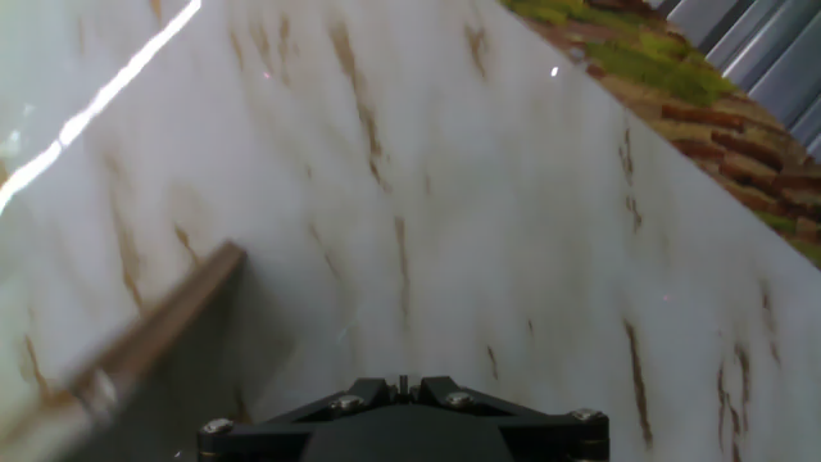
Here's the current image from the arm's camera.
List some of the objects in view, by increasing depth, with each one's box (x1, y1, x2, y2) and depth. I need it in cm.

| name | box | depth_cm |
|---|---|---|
| brown wooden stick | [72, 243, 245, 390] | 21.2 |
| brown wooden stick | [712, 132, 784, 172] | 41.1 |
| brown wooden stick | [672, 140, 726, 160] | 41.2 |
| brown wooden stick | [662, 104, 745, 132] | 41.2 |

